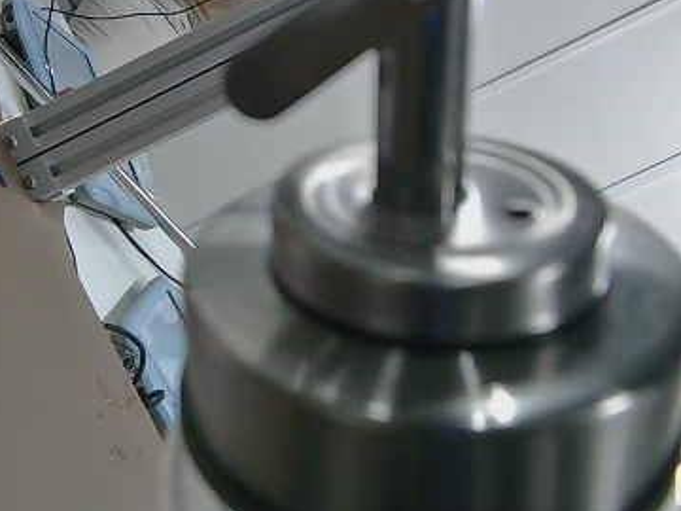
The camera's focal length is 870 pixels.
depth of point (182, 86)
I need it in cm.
62.2 centimeters
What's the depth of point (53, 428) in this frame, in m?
0.540 meters
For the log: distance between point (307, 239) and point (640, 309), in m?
0.072 meters
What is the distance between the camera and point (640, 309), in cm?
18.7 centimeters
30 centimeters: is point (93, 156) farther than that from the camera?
yes
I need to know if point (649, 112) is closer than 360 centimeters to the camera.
yes
